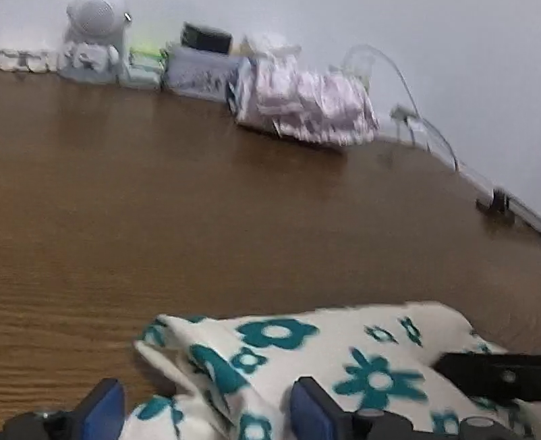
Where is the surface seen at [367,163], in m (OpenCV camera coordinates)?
(0.124, -0.072, 0.628)

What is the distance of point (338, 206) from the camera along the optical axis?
471 millimetres

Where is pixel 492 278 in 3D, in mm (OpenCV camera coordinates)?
(211, 50, 440)

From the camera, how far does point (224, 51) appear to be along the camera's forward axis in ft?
2.276

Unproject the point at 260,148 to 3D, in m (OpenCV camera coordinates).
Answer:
(-0.011, -0.079, 0.552)

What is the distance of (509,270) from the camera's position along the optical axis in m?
0.473

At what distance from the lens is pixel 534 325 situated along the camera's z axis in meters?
0.383

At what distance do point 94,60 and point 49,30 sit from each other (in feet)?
0.320

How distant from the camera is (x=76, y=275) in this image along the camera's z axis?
0.264m

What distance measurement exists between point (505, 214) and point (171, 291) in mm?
509

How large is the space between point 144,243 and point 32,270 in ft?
0.259

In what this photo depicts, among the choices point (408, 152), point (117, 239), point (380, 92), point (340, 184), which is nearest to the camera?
point (117, 239)

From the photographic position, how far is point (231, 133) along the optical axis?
22.43 inches

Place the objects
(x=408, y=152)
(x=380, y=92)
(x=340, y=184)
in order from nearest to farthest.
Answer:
1. (x=340, y=184)
2. (x=408, y=152)
3. (x=380, y=92)

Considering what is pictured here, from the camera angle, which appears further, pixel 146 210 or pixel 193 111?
pixel 193 111

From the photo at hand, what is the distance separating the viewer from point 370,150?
2.277 ft

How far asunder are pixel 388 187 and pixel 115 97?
345 mm

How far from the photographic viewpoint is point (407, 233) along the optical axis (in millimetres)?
464

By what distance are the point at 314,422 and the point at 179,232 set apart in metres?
0.241

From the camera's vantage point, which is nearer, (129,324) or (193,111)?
(129,324)

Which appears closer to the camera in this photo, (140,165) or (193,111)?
(140,165)

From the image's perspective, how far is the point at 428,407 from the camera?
0.174 metres

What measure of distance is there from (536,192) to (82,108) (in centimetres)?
104.5
